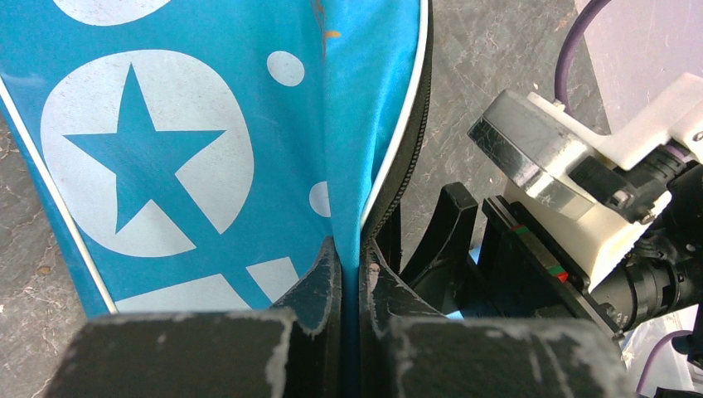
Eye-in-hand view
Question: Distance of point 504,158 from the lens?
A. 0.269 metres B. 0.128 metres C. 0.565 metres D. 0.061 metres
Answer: B

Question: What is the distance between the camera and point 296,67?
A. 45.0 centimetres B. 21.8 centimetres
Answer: B

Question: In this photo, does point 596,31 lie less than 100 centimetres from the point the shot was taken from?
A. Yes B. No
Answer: A

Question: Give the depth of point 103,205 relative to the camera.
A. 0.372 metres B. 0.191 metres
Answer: B

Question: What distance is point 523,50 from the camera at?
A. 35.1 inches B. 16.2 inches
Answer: B

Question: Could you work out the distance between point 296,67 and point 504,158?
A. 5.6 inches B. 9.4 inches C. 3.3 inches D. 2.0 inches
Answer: A

